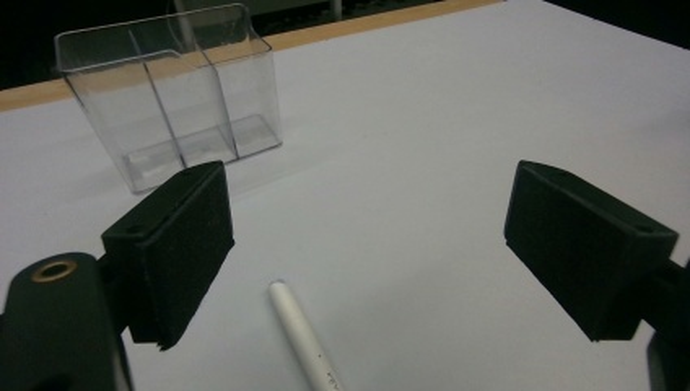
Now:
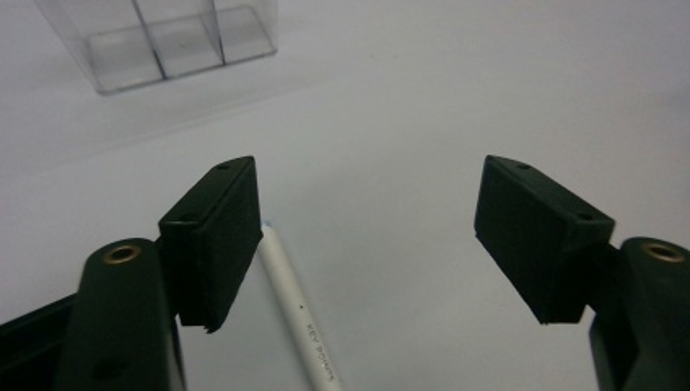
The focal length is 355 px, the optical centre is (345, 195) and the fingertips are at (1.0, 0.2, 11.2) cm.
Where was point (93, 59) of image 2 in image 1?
[131, 169]
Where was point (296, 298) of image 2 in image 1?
[313, 349]
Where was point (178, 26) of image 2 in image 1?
[200, 136]
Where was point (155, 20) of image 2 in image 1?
[183, 134]
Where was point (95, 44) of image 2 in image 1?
[133, 159]
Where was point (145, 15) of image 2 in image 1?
[175, 131]
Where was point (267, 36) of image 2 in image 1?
[273, 133]
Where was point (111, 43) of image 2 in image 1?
[147, 156]
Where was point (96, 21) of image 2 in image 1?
[136, 142]
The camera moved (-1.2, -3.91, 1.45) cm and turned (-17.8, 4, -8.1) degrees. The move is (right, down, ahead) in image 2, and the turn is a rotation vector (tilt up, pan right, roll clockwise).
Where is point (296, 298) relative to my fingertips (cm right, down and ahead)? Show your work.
In image 1: (313, 349)
Lens distortion: small
Without the rotation = (313, 349) rotated by (17.8, -4, 8.1) degrees = (279, 224)
Disparity in y = 224 - 298 = -74 px
Pixels from centre = 224 - 195 = 29 px
Depth = (focal length * move down - pixels from centre * move ahead) / disparity = (355 * (-3.91) - 29 * 1.45) / (-74) = (-1388.05 - 42.05) / (-74) = -1430.1 / (-74) = 19.3 cm
Right of the camera = (x - centre x) * depth / focal length = (296 - 345) * 19.3 / 355 = -2.7 cm
Down from the camera = (y - centre y) * depth / focal length = (298 - 195) * 19.3 / 355 = 5.6 cm
From the fingertips = (right, down, depth) - fingertips = (-2.7, 5.6, 19.3) - (1.0, 0.2, 11.2) = (-3.7, 5.4, 8.1) cm
Between the fingers? no
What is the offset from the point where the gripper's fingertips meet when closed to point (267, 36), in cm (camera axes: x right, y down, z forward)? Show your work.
In image 1: (273, 133)
Lens distortion: small
Without the rotation = (273, 133) rotated by (17.8, -4, 8.1) degrees = (256, -7)
Disparity in y = -7 - 36 = -43 px
Pixels from centre = -7 - 195 = -202 px
Depth = (focal length * move down - pixels from centre * move ahead) / disparity = (355 * (-3.91) - (-202) * 1.45) / (-43) = (-1388.05 - (-292.9)) / (-43) = -1095.15 / (-43) = 25.5 cm
Right of the camera = (x - centre x) * depth / focal length = (267 - 345) * 25.5 / 355 = -5.6 cm
Down from the camera = (y - centre y) * depth / focal length = (36 - 195) * 25.5 / 355 = -11.4 cm
From the fingertips = (right, down, depth) - fingertips = (-5.6, -11.4, 25.5) - (1.0, 0.2, 11.2) = (-6.6, -11.6, 14.3) cm
Between the fingers? no
